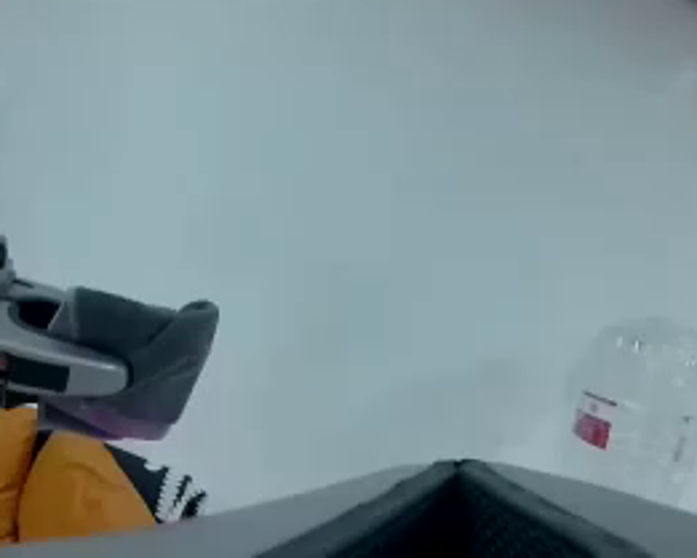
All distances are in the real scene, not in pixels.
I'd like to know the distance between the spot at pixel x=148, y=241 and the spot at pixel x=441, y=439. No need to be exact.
around 93 cm
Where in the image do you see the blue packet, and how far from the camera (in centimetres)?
no blue packet in view
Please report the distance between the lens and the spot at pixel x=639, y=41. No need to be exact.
around 98 cm
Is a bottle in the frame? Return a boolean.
true
